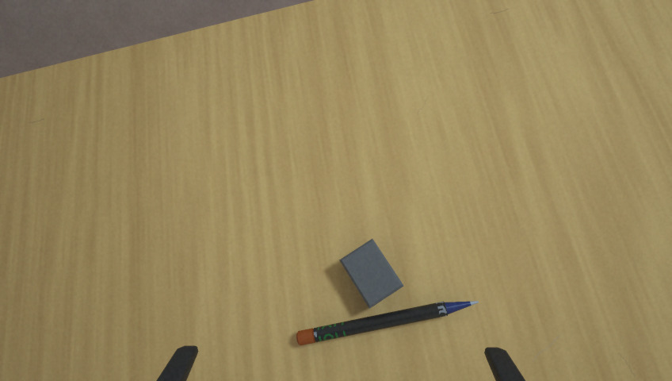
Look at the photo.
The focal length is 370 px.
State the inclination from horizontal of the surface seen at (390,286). Roughly 1 deg.
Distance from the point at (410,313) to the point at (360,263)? Roughly 4 centimetres.
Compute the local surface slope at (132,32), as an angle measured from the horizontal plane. Roughly 90 deg.
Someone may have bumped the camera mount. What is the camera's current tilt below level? Roughly 72 deg.
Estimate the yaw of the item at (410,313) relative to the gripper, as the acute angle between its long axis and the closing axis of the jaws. Roughly 11 deg.
